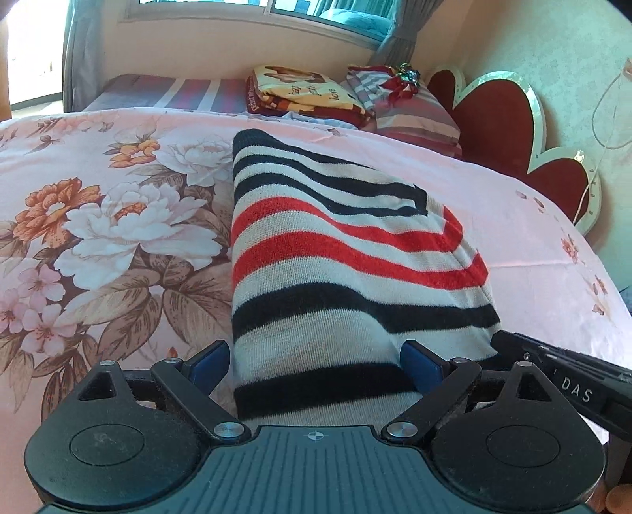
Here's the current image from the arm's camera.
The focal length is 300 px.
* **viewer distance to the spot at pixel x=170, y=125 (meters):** 0.310
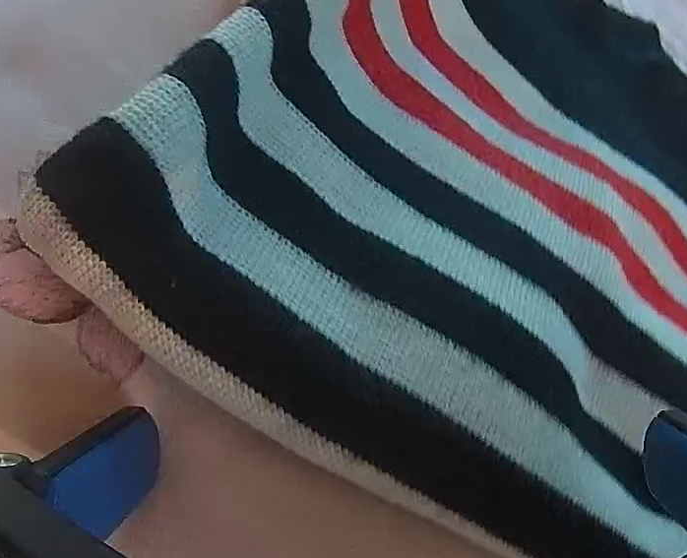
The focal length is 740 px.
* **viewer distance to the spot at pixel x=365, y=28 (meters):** 0.205
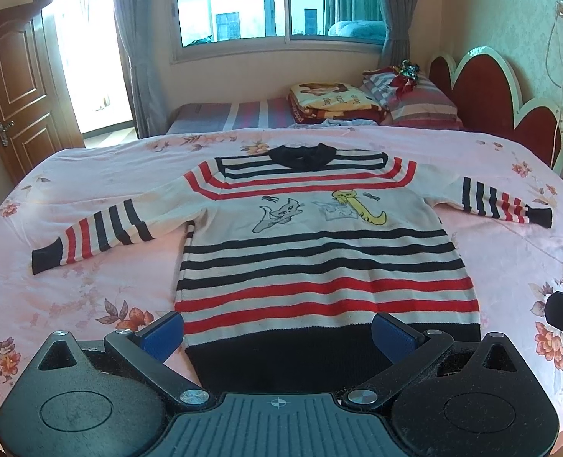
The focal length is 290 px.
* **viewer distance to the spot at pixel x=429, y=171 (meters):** 0.603
